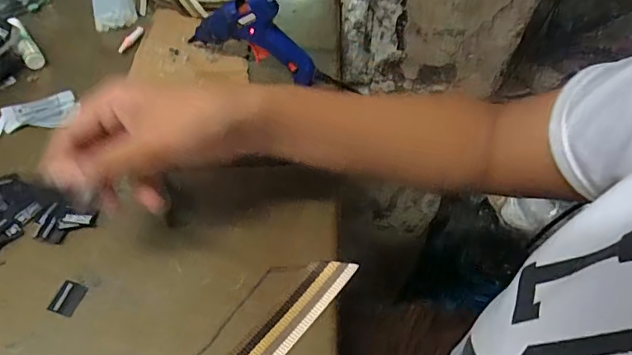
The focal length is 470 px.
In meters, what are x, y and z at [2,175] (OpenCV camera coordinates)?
(-0.278, -0.002, 0.419)

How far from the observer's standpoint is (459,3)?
0.51 metres

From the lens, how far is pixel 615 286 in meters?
0.19

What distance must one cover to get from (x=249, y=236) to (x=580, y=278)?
9.91 inches

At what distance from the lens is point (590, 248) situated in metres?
0.21

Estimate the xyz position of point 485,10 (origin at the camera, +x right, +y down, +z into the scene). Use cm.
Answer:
(18.5, -18.2, 51.4)

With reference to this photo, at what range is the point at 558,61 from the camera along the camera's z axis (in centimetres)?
73.3

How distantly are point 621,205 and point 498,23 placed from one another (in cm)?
37.7

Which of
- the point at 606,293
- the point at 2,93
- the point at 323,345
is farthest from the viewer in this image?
the point at 2,93

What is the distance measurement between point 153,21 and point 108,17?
0.05m

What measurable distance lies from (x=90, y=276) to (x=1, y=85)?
257 mm

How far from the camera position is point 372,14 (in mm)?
578

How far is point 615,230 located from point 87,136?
28.2 cm

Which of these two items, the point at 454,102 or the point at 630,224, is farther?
the point at 454,102

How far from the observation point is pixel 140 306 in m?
0.35

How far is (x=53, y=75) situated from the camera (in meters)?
0.50

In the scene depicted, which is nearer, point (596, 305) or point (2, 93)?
point (596, 305)

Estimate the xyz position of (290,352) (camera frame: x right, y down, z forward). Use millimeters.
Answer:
(-18, 125, 338)

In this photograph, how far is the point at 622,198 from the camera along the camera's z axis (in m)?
0.21

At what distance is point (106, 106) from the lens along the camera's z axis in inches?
11.09

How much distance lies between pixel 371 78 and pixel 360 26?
7.0 centimetres

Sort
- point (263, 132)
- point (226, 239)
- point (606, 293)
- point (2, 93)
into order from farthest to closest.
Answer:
point (2, 93)
point (226, 239)
point (263, 132)
point (606, 293)

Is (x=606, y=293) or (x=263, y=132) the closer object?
(x=606, y=293)
